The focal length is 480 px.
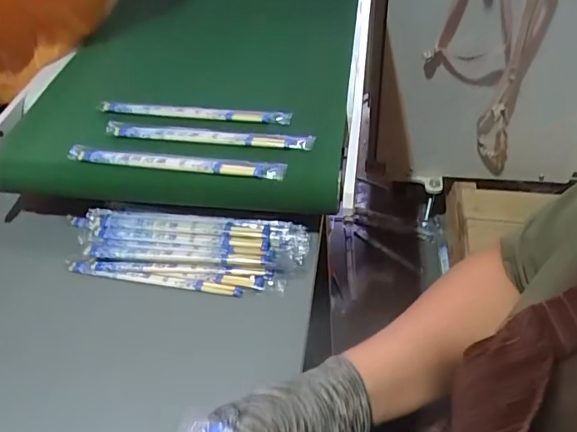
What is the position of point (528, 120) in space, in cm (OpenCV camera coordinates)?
(49.8, -19.7, 98.6)

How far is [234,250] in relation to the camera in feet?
1.581

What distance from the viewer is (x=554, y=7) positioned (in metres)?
0.800

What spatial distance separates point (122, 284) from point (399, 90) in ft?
2.777

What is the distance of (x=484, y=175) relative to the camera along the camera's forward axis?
1111mm

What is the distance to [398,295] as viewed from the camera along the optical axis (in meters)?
1.090

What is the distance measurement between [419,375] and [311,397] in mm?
88

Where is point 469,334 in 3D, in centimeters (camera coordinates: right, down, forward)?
(13.1, 8.6, 34.6)

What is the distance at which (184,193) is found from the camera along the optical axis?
1.565 ft

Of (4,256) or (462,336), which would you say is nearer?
(462,336)

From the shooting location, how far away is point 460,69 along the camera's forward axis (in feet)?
2.938

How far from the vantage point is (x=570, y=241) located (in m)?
0.297

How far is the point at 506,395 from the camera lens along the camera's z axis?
256mm

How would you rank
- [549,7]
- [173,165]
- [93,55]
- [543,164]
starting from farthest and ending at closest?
[543,164] > [549,7] > [93,55] > [173,165]

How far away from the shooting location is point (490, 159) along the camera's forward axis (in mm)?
1072

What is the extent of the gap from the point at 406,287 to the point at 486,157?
34.5 centimetres

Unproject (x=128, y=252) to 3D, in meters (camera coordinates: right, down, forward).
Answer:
(-0.164, 0.037, 0.487)

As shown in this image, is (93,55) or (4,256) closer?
(4,256)

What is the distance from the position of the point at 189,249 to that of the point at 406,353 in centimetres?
24.1

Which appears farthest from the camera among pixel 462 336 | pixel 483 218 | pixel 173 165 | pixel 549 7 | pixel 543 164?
pixel 543 164

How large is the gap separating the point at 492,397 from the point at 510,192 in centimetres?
84.4

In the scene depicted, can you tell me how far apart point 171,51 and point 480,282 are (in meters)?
0.437

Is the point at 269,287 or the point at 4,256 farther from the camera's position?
the point at 4,256
